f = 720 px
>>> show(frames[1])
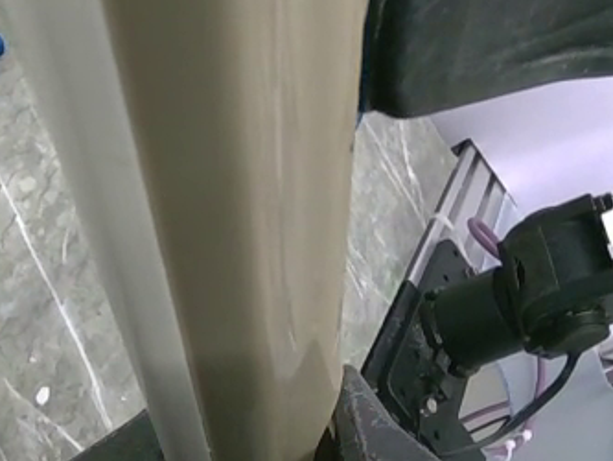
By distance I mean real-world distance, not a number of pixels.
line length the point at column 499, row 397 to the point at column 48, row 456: 15.3 in.
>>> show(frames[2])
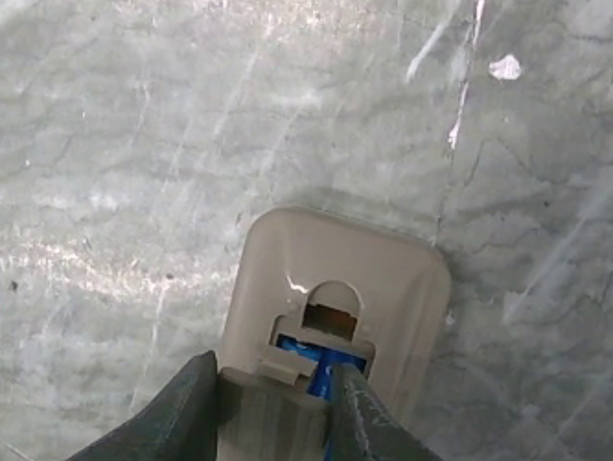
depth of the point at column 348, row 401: 4.7 in.
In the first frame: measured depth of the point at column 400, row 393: 18.1 in.
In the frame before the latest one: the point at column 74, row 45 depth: 1.6 in.
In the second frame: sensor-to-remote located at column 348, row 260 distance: 6.4 in.
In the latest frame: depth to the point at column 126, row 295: 7.6 in.
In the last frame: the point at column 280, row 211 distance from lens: 6.6 in.
